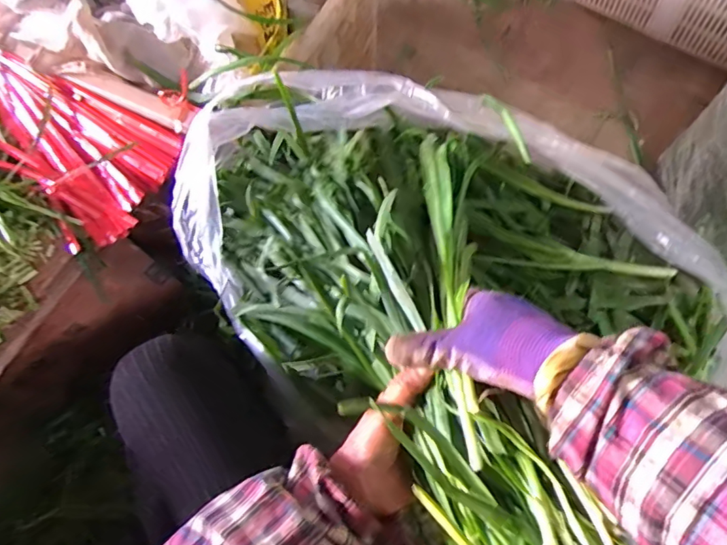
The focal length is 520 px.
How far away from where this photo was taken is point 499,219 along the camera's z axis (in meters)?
0.579

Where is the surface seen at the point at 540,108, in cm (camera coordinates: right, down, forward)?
(36.3, -33.6, 104.9)

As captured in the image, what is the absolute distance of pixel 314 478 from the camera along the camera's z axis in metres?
0.351

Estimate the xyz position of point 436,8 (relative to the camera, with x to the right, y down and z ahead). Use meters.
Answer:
(0.179, -0.644, 1.255)

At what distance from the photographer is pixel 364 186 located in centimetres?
49.1

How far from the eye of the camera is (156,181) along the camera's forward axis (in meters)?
0.692

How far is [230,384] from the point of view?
58.1 cm

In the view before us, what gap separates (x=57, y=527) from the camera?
61.0 cm

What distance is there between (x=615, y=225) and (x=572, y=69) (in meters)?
0.589

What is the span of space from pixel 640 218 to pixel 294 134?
15.94 inches

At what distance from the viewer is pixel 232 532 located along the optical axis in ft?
1.083

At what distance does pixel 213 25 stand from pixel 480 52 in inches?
27.56

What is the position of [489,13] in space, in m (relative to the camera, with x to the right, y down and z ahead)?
(0.299, -0.614, 1.218)

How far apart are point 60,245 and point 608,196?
0.662m

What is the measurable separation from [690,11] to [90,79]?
111.2cm

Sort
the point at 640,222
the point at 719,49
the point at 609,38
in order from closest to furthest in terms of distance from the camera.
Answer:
the point at 640,222 → the point at 719,49 → the point at 609,38

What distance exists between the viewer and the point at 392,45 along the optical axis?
1.248 m

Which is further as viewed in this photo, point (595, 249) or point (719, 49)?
point (719, 49)

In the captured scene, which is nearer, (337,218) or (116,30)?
(337,218)

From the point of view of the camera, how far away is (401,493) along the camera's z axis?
0.381 metres

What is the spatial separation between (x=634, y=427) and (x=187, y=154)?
51.1 centimetres

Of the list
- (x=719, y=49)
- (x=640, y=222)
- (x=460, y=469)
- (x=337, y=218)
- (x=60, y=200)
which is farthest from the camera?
(x=719, y=49)

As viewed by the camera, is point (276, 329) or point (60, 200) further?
point (60, 200)
